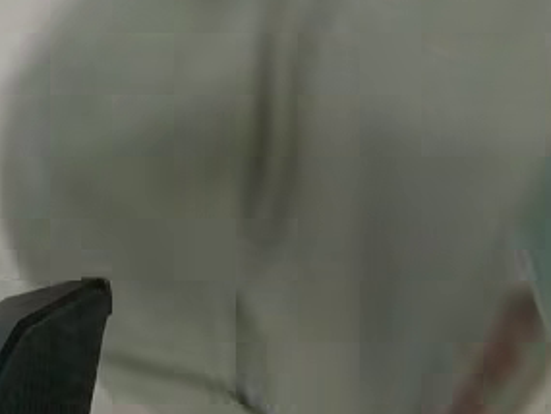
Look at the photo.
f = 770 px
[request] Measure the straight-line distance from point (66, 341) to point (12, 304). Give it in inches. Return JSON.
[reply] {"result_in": 0.3}
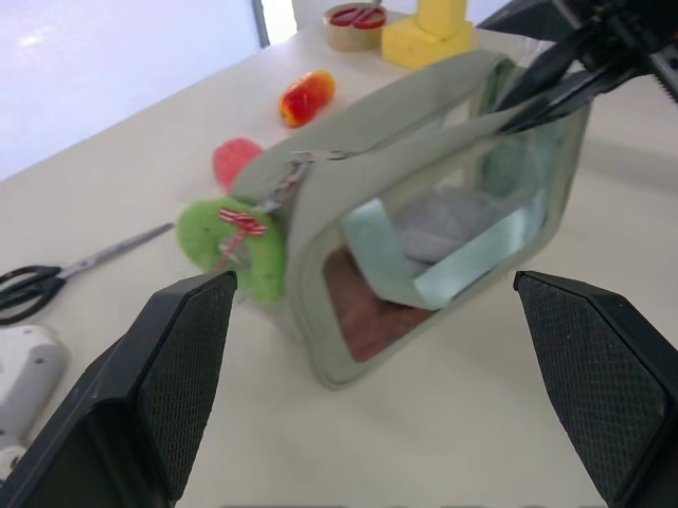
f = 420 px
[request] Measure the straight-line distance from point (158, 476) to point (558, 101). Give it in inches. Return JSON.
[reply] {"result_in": 10.4}
